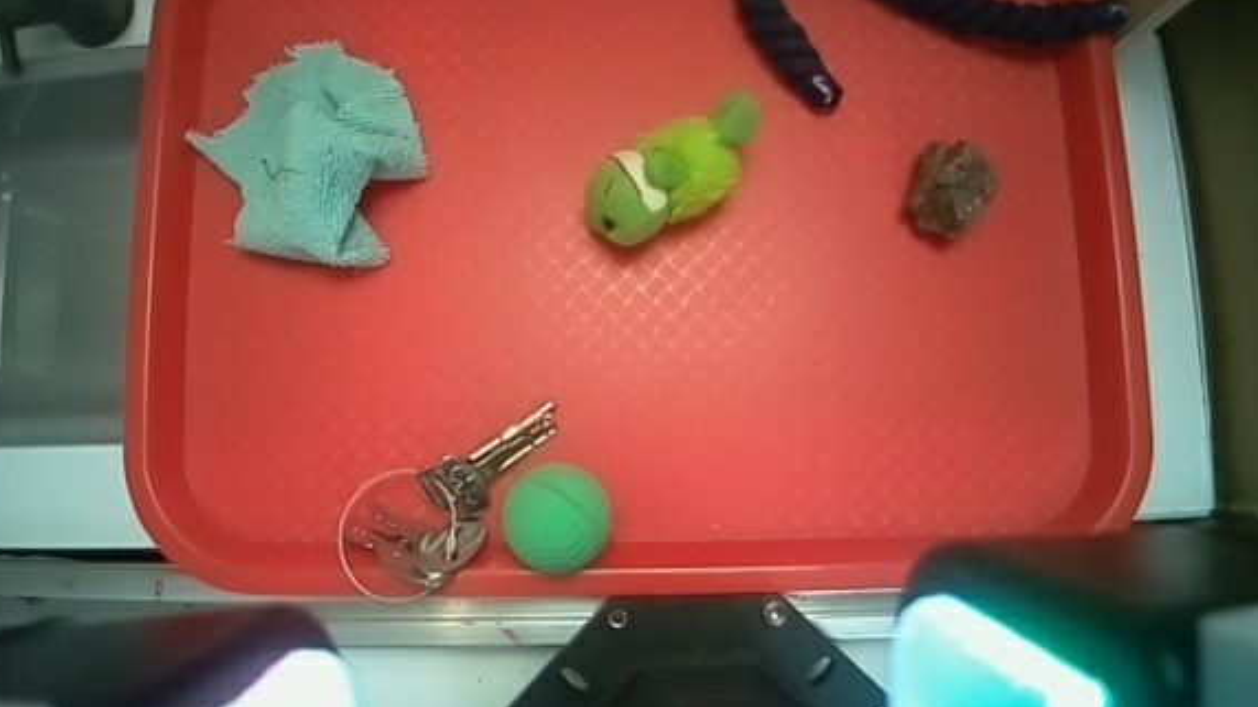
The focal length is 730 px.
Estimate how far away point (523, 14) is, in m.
0.305
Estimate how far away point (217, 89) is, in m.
0.298
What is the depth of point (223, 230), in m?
0.293
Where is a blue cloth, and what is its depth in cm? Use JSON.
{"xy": [307, 150], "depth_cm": 27.1}
